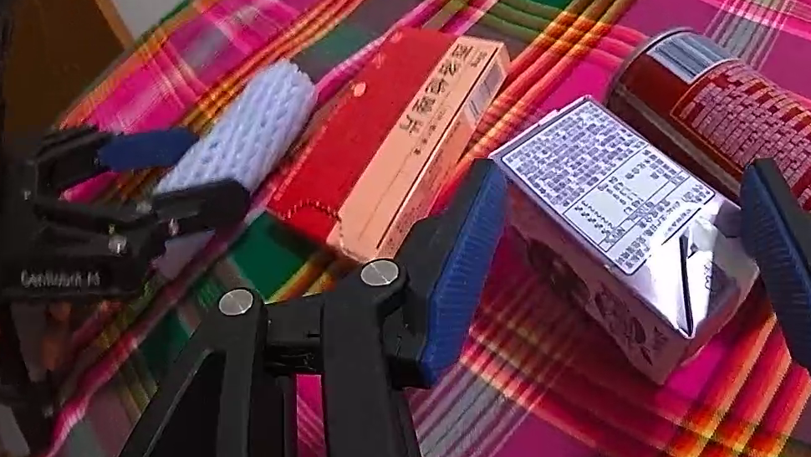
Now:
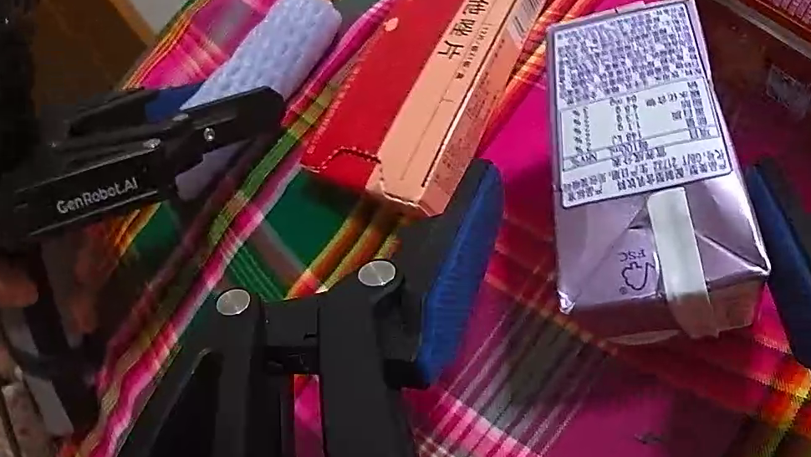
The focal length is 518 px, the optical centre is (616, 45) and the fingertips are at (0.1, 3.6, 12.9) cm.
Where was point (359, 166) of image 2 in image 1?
[322, 221]
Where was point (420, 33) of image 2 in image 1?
[384, 103]
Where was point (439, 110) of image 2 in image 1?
[396, 181]
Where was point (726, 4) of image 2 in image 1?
[657, 124]
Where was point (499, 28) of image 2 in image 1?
[456, 110]
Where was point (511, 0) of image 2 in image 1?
[469, 85]
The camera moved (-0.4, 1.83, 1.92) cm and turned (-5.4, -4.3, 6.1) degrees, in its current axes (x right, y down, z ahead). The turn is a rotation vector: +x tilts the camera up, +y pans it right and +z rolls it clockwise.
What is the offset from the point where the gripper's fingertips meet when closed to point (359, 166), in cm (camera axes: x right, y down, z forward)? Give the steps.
Same point in image 1: (322, 221)
Lens distortion: too large to triangulate
Estimated depth ≈ 14.8 cm
Right of the camera ≈ -8.2 cm
Down from the camera ≈ 3.9 cm
Offset = (right, down, depth) - fingertips = (-8.2, 3.9, 14.8) - (0.1, 3.6, 12.9) = (-8.3, 0.3, 1.9) cm
Would closing now pinch that exact spot? no
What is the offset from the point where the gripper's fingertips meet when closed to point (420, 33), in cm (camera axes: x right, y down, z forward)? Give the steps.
Same point in image 1: (384, 103)
Lens distortion: too large to triangulate
Estimated depth ≈ 18.3 cm
Right of the camera ≈ -7.3 cm
Down from the camera ≈ -0.4 cm
Offset = (right, down, depth) - fingertips = (-7.3, -0.4, 18.3) - (0.1, 3.6, 12.9) = (-7.4, -4.0, 5.4) cm
Would closing now pinch that exact spot? no
